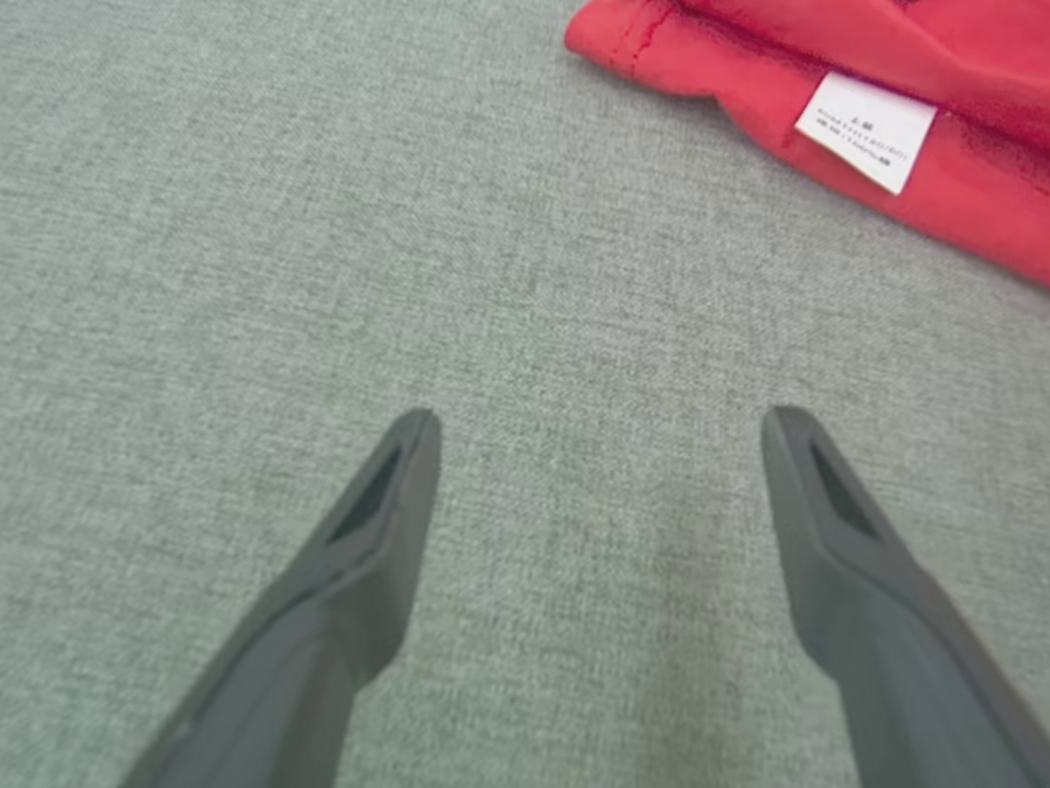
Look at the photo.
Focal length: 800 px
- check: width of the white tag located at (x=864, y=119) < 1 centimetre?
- No.
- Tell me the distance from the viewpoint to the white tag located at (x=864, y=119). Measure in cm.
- Around 17.4 centimetres.
